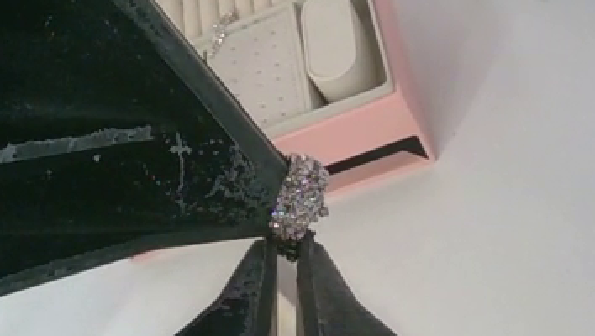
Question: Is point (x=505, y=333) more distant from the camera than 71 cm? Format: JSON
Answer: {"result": false}

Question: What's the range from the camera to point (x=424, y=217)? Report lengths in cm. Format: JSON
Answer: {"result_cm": 44.6}

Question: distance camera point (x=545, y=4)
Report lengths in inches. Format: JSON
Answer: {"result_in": 19.2}

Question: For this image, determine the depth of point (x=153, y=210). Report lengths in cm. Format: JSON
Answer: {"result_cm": 12.4}

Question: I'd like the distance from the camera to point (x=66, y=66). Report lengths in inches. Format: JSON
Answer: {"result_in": 4.1}

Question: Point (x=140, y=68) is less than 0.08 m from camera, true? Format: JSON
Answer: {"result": false}

